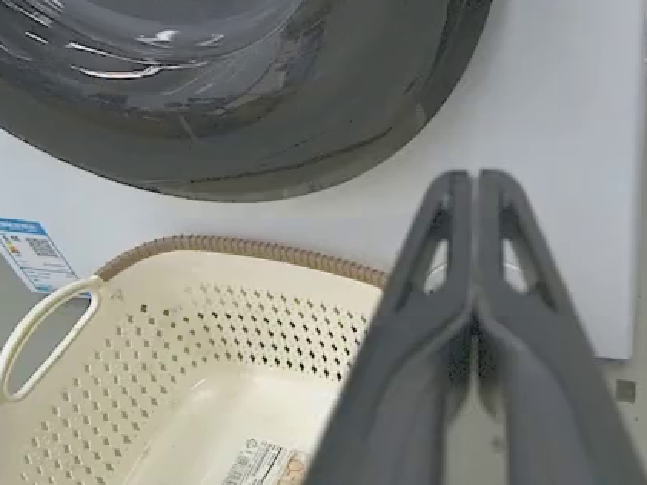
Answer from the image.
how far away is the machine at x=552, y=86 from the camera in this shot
17.0 inches
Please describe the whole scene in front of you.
A glossy dark grey rounded panel, which looks like part of a washing machine, sits against a white surface at the top. Below it on the left is a cream plastic basket with a brown rim, a looped handle and a printed label inside. My dark gripper jaws reach up from the bottom right, and a blue and white sticker with a QR code is at the left edge.
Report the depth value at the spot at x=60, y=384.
25.0 inches
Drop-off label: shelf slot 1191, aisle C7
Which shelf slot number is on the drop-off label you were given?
The shelf slot number is 1191.
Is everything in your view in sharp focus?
No, my gripper jaws look blurry up close, while the basket is clearer.
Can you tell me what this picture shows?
It shows my dark gripper jaws beside a cream perforated basket, with a glossy dark rounded panel on a white surface above.
